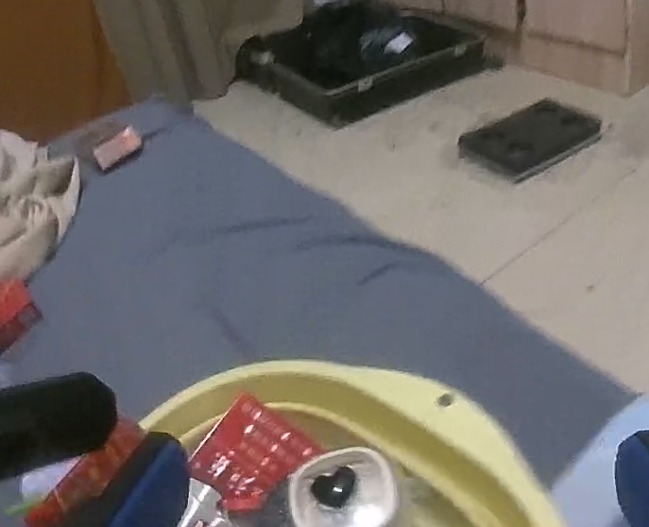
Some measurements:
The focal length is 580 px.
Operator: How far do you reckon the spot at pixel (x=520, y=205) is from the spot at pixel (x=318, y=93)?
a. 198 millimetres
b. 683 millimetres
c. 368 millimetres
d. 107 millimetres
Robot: b
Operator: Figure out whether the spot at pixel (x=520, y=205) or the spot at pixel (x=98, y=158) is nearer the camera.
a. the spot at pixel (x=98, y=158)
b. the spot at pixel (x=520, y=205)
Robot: a
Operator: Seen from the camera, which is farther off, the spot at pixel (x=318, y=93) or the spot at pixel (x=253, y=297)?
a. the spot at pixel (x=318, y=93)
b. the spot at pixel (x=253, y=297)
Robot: a
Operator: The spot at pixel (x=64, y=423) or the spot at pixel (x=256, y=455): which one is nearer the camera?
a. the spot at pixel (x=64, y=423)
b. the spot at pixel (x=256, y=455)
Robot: a
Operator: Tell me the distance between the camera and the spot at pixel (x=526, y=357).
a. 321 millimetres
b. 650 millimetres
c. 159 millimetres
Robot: a
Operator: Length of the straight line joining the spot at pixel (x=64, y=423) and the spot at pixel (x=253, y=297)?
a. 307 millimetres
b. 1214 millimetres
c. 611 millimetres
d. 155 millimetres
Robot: a
